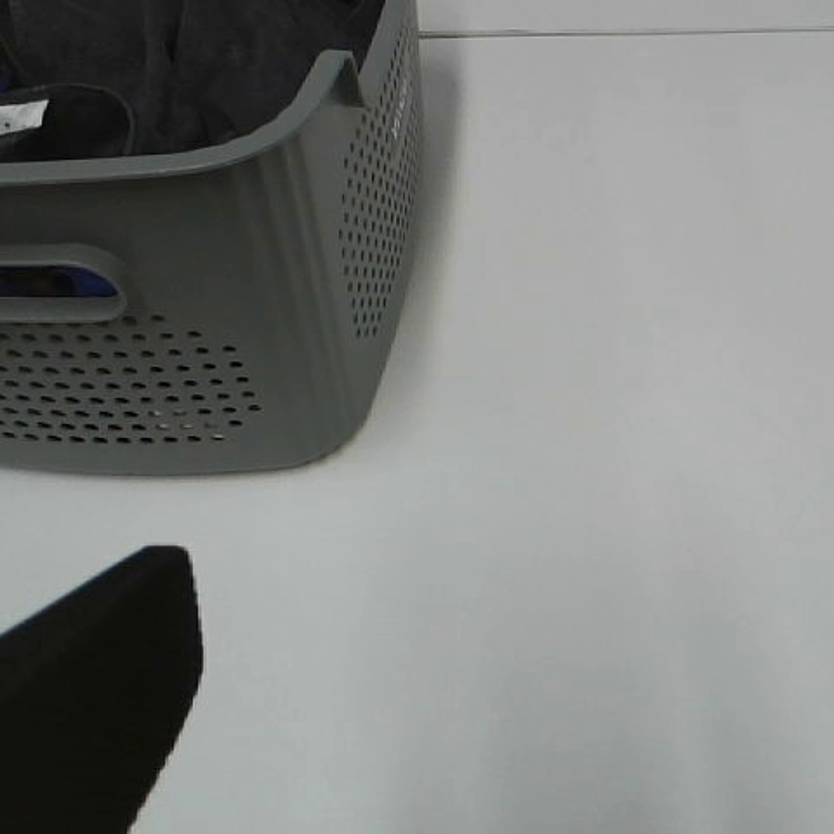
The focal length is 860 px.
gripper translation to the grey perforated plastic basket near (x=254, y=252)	Left: 99 millimeters; up: 5 millimeters; forward: 205 millimeters.
